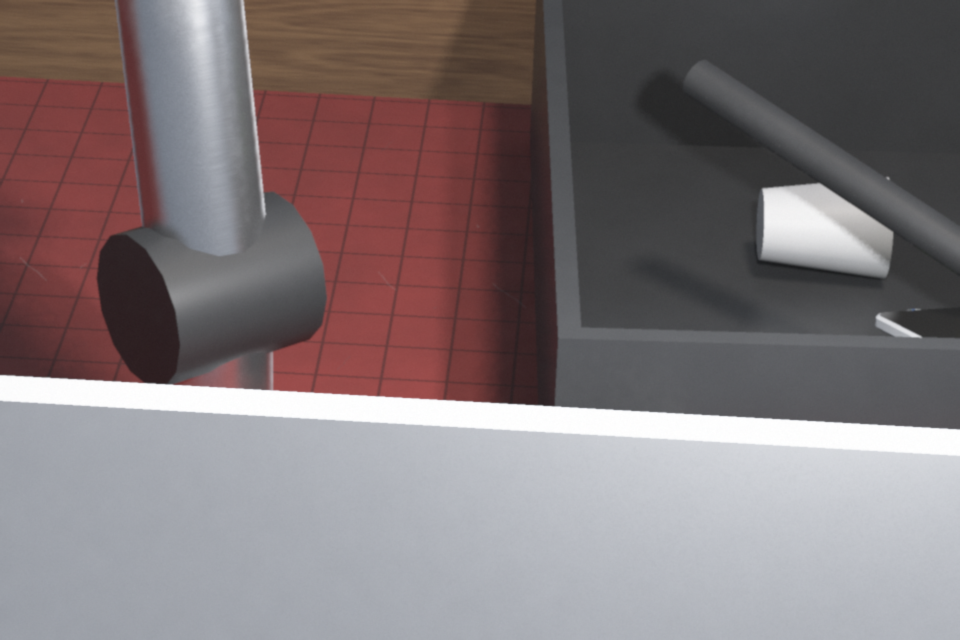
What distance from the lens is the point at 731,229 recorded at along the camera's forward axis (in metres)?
2.011

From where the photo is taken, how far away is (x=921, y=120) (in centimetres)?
211.6

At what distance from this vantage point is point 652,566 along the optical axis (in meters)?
1.261

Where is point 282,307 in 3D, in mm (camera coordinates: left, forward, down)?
(107, 1593, -7)

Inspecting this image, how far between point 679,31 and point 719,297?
24.7cm

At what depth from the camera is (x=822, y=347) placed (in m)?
1.532

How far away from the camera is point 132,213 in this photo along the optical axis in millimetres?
2010

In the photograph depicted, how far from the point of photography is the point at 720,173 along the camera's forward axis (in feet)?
6.847

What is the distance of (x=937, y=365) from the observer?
153.7cm

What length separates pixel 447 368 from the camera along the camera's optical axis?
183.8cm

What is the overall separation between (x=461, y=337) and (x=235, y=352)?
30.7 centimetres

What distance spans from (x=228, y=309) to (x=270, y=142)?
1.823 ft

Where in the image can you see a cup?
(820, 232)

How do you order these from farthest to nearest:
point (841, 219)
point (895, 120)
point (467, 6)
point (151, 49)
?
point (467, 6)
point (895, 120)
point (841, 219)
point (151, 49)

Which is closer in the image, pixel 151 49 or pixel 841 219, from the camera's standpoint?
pixel 151 49

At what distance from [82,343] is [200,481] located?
61.5 cm

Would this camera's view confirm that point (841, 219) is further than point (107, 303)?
Yes

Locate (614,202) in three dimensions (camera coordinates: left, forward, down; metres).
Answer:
(-0.094, 2.041, -0.082)
